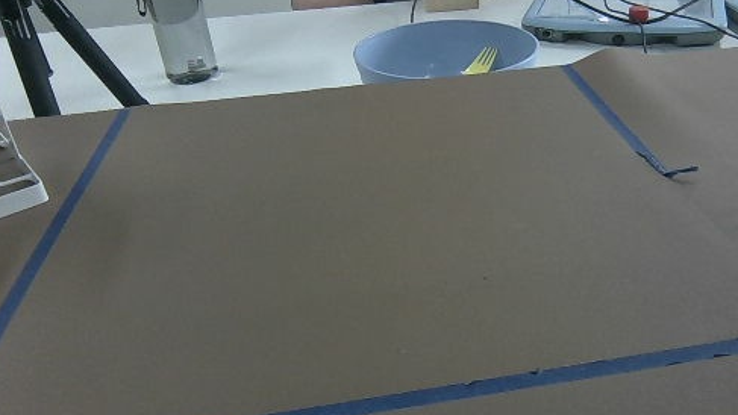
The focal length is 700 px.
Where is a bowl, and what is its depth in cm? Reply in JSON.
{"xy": [426, 50], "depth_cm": 81.5}
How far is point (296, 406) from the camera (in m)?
0.319
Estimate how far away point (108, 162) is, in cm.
53.2
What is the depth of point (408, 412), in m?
0.313
